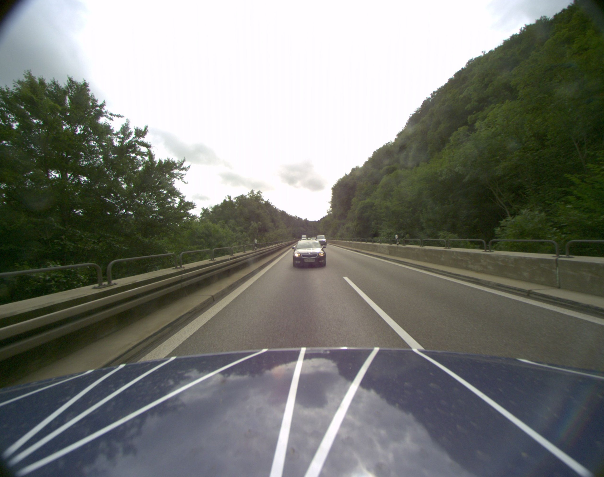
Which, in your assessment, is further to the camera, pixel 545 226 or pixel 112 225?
pixel 545 226

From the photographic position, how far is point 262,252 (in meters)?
15.4

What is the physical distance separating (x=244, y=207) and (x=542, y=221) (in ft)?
179

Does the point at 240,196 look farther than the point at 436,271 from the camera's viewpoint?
Yes

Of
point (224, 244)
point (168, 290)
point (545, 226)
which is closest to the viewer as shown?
point (168, 290)

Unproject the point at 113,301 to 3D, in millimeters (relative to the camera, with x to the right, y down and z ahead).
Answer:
(-3019, 1006, 3499)

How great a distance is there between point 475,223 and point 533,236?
7.41 metres

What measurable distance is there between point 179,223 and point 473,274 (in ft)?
58.2

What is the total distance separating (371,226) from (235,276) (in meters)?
41.5

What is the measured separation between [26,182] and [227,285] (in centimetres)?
713

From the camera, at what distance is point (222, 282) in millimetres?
7830

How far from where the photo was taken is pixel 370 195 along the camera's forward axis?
2624 inches

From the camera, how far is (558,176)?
1206 cm

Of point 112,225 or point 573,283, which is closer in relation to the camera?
point 573,283

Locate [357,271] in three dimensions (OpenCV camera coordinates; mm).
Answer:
(2640, 1584, 10304)

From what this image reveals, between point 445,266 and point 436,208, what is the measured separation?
41.6 ft

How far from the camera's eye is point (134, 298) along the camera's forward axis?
389cm

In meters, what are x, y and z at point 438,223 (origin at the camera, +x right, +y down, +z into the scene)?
(11.34, -1.22, 17.96)

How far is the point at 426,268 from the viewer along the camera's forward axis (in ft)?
31.6

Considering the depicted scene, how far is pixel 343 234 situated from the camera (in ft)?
185

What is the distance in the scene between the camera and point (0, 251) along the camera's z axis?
625 cm

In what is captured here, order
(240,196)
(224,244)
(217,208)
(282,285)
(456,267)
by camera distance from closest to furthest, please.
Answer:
(282,285) < (456,267) < (224,244) < (217,208) < (240,196)

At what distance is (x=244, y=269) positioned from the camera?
35.4ft
